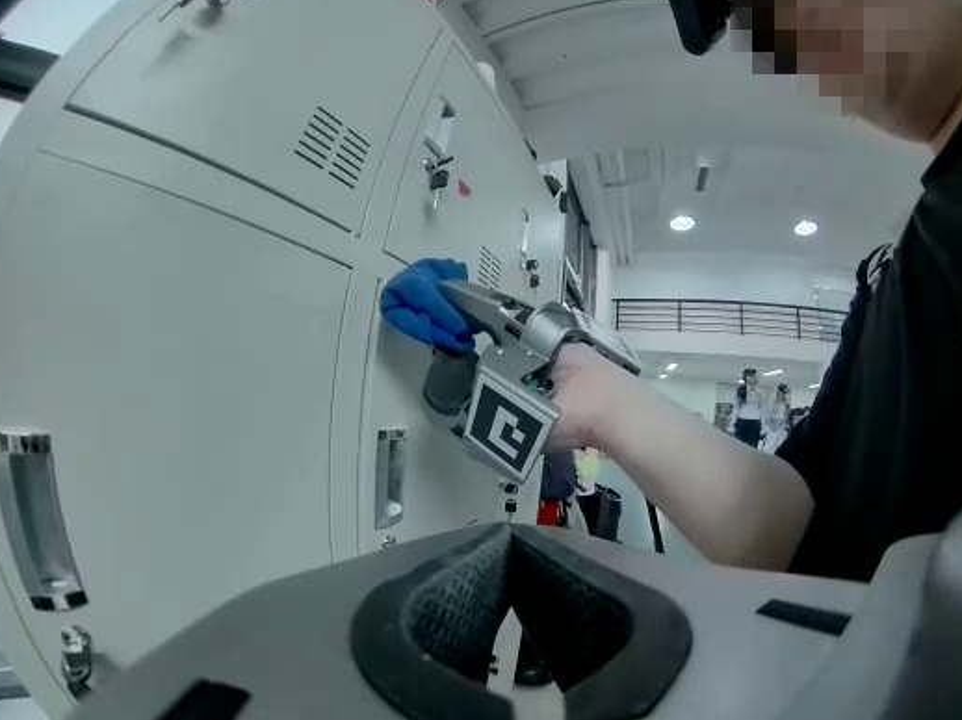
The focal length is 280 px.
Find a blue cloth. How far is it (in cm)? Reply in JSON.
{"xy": [415, 305], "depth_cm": 21.6}
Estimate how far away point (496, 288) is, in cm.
47.2
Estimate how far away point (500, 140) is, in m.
0.437
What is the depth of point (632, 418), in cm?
18.1
